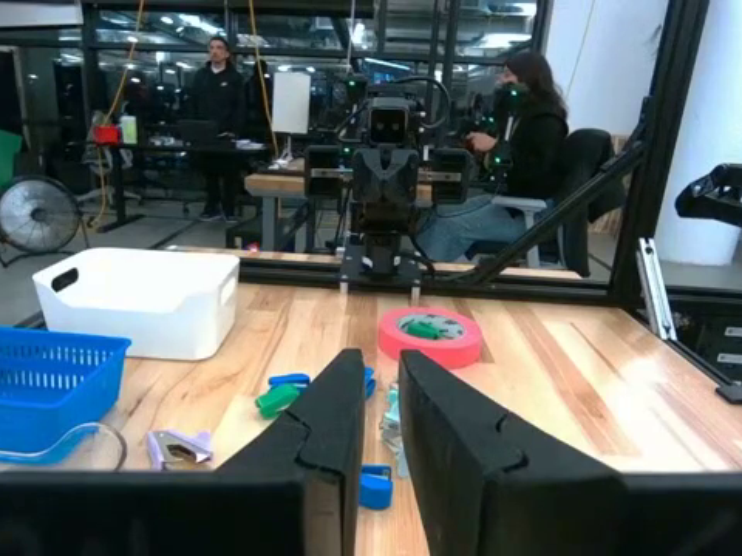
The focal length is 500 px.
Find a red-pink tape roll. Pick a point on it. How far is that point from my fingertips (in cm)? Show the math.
Where the fingertips would meet: at (383, 370), depth ~ 11.0 cm
Red-pink tape roll: at (455, 352), depth ~ 53.1 cm
Ahead = object depth - fingertip depth = 53.1 - 11.0 = 42.1 cm
Right of the fingertips ~ 11.5 cm
Down from the fingertips ~ 5.5 cm
Distance = sqrt(ahead**2 + right**2 + down**2) = sqrt(42.1**2 + 11.5**2 + 5.5**2) = 44.0 cm
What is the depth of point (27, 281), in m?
3.173
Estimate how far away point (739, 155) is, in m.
3.405
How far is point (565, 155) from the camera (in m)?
2.131
